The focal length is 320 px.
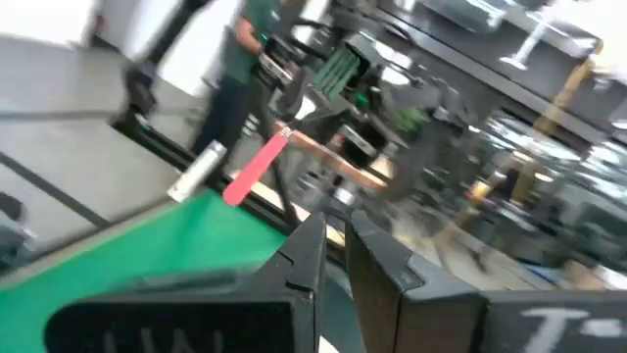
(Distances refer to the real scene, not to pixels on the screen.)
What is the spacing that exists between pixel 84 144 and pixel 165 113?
40.79 inches

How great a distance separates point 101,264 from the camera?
405mm

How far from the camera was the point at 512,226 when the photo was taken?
4.137m

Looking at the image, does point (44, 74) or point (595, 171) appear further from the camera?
point (595, 171)

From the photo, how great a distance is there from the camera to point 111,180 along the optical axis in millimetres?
2088

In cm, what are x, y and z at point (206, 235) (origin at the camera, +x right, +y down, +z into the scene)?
(-18.4, 10.8, 56.4)

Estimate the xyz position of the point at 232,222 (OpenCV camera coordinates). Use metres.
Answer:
(-0.157, 0.096, 0.643)

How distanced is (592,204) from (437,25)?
9.862 feet

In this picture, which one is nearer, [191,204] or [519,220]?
[191,204]

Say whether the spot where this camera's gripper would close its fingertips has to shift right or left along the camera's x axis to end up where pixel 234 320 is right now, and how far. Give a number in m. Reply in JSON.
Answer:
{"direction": "left", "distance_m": 0.019}

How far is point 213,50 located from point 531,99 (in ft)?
12.712

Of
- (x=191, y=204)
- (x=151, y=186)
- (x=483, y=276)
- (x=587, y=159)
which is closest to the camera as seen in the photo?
(x=191, y=204)

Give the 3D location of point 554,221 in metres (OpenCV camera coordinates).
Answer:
(3.188, 0.612, 4.155)

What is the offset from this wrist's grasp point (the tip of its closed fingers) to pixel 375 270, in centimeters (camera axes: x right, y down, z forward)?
(0.4, 0.4, -3.6)

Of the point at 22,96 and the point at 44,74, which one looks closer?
the point at 22,96

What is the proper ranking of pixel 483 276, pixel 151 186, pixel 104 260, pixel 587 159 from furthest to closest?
pixel 587 159 > pixel 483 276 > pixel 151 186 > pixel 104 260

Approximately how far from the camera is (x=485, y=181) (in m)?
3.991

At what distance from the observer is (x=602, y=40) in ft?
11.102

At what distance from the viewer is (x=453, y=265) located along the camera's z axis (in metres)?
3.361

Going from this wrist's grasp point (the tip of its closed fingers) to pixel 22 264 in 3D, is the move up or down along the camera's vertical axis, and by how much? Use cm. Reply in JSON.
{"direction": "down", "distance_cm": 7.9}

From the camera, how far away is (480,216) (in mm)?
4138

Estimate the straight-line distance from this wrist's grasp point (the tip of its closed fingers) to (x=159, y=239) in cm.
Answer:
46.7

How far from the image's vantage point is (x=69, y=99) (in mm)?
2659

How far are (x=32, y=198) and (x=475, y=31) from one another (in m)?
4.374

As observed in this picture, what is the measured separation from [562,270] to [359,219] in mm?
5435

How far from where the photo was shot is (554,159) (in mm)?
3988

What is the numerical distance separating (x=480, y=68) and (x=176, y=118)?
3555mm
